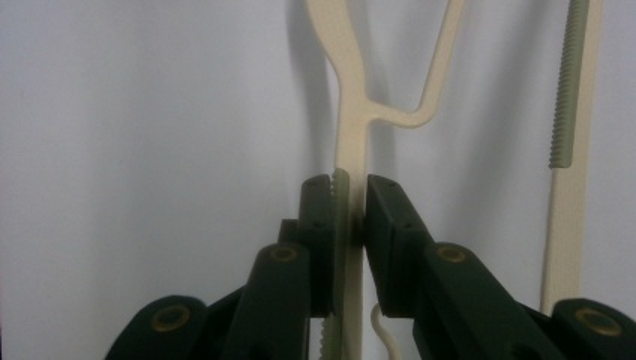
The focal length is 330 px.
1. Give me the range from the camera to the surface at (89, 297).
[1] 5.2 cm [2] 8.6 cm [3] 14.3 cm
3
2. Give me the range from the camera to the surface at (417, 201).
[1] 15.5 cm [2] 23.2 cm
1
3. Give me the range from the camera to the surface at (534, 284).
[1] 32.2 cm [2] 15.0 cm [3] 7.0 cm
2
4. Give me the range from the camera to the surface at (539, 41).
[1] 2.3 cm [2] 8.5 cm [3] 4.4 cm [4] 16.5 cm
4
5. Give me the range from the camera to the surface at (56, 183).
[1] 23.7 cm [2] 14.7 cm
2
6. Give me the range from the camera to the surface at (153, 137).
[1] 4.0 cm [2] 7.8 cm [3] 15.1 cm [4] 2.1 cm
3
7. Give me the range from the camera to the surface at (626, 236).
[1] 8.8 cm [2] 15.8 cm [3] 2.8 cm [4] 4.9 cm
2
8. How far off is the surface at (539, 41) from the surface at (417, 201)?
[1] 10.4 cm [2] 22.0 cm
1
